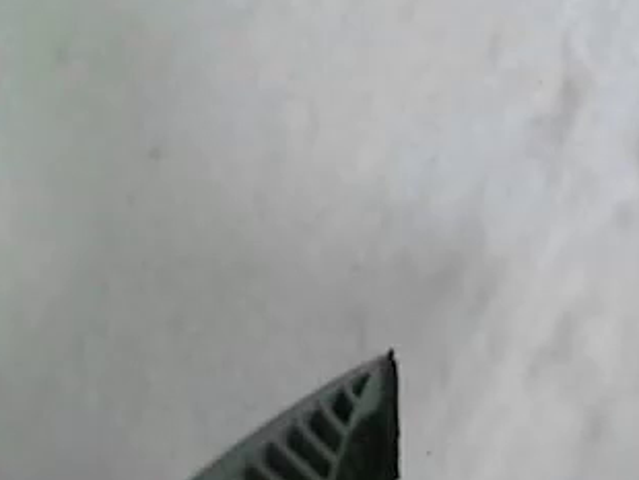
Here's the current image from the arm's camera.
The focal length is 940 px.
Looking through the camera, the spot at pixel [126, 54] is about 7.6 inches away.
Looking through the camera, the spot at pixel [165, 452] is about 6.8 inches away.
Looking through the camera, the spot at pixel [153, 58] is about 7.5 inches away.
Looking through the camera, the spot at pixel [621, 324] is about 6.4 inches away.
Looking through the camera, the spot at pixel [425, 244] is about 6.8 inches away.
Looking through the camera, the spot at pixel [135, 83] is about 7.5 inches away.
